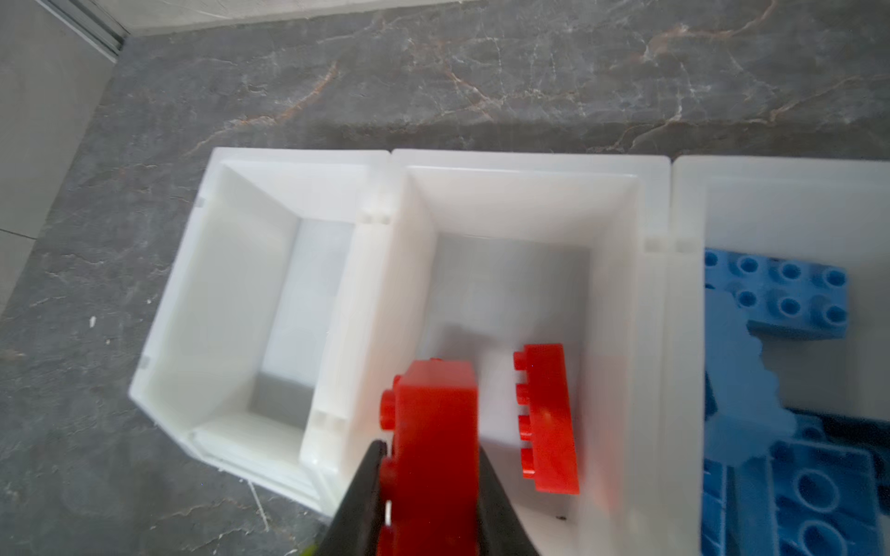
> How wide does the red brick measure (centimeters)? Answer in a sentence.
A gripper closing on the red brick needs an opening of about 2.6 cm.
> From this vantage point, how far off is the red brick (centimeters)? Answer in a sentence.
The scene depth at the red brick is 15.0 cm.
